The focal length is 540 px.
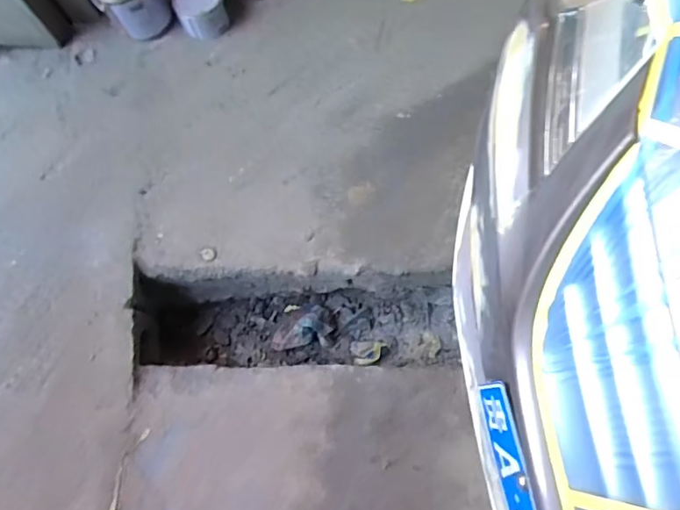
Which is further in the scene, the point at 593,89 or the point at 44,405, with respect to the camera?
the point at 44,405

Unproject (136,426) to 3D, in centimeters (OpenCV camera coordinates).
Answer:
(-43.6, 36.7, 120.2)

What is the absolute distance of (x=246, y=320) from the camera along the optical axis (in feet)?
4.907

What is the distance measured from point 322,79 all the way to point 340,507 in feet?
3.506

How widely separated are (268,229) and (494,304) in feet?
2.708

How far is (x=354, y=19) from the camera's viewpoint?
61.79 inches

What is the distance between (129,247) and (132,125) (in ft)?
1.239

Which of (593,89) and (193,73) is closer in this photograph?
(593,89)

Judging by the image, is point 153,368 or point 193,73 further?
point 193,73

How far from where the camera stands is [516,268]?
0.584 metres

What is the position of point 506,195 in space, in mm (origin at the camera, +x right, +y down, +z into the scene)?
(195, -70, 622)

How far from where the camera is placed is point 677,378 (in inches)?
16.28

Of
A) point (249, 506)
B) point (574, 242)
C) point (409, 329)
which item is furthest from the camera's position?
point (409, 329)

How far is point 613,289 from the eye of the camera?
0.483 m

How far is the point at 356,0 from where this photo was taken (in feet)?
5.202

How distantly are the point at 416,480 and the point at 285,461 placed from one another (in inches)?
10.77

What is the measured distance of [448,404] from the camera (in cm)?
116.0

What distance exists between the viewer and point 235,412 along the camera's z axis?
1.194 m

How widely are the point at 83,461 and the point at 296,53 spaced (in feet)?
3.772

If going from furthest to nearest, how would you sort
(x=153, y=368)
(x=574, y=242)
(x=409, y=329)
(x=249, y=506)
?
(x=409, y=329), (x=153, y=368), (x=249, y=506), (x=574, y=242)

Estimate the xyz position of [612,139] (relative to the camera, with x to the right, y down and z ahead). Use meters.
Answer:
(0.255, -0.108, 0.491)

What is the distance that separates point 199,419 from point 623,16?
1068 mm

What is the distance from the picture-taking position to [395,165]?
1.384 meters
